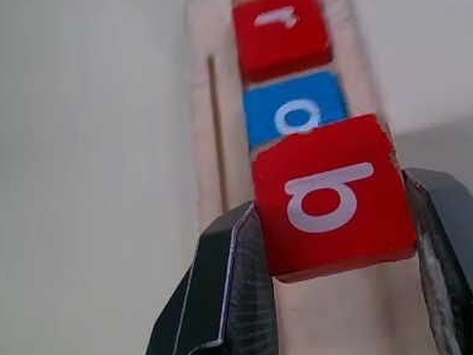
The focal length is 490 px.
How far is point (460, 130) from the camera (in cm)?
14.8
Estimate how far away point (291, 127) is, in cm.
14.4
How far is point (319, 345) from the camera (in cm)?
12.3
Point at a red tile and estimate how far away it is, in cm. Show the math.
Position in the image: (280, 27)
Edges: (238, 45), (324, 22)
Span in pixels = √((324 - 238)² + (45 - 22)²) = 89 px
Real span ≈ 3.0 cm
Distance from the camera = focal length · real span / span in pixels = 490 · 3.0 / 89 = 16.5 cm
